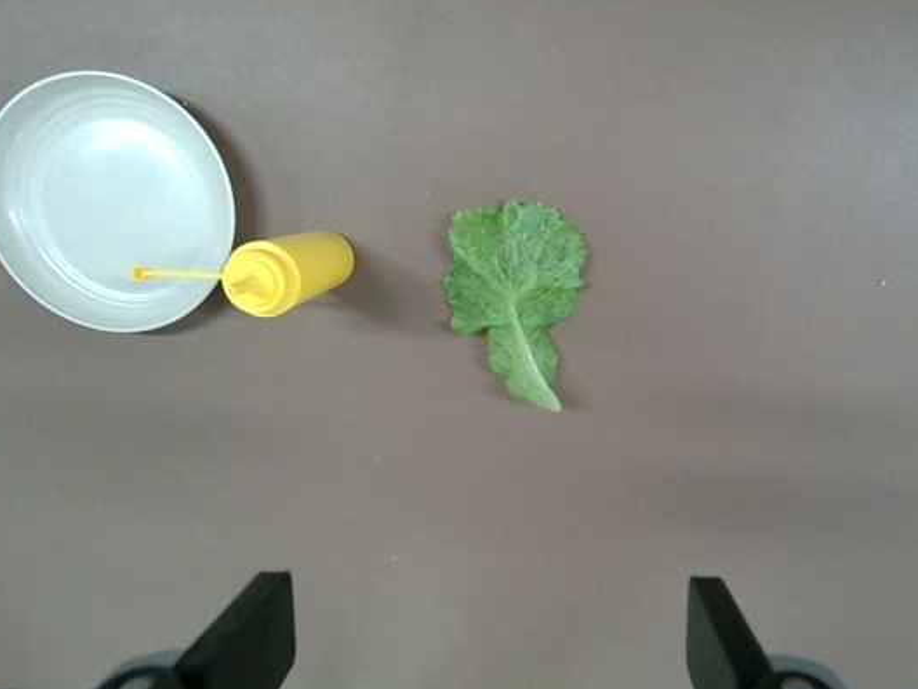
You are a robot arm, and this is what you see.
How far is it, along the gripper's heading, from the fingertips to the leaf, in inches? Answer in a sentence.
Looking down the gripper's axis, the fingertips are behind the leaf by 15.2 inches.
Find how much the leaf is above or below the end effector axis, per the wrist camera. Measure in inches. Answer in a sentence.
In the end effector frame, the vertical misalignment between the approach axis and the leaf is 2.8 inches up.
